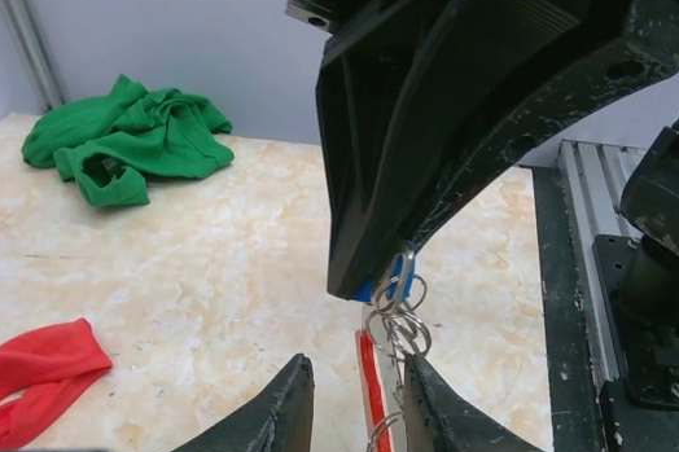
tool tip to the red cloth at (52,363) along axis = 10.6 centimetres
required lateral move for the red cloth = Left
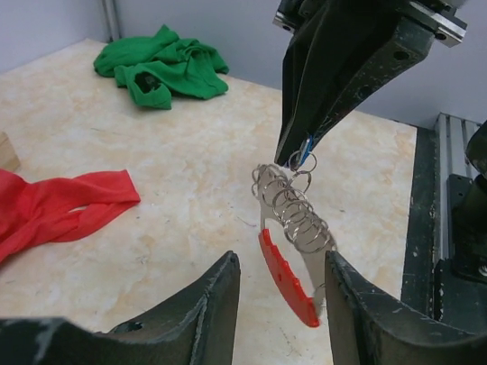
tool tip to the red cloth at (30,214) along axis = 15.3 centimetres
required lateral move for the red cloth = Left
